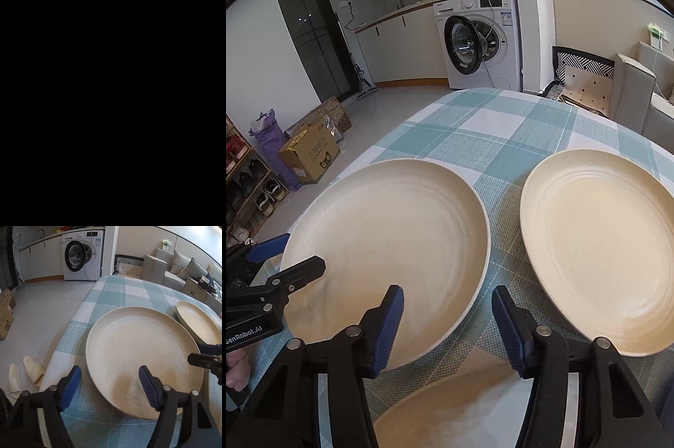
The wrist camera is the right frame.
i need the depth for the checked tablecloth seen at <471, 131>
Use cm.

26.6 cm

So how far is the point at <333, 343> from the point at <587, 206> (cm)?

20.7 cm

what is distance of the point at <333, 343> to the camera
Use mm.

61 mm

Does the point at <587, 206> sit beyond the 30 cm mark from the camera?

no

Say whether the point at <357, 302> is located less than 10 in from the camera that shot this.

yes

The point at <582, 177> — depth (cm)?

17.7 cm

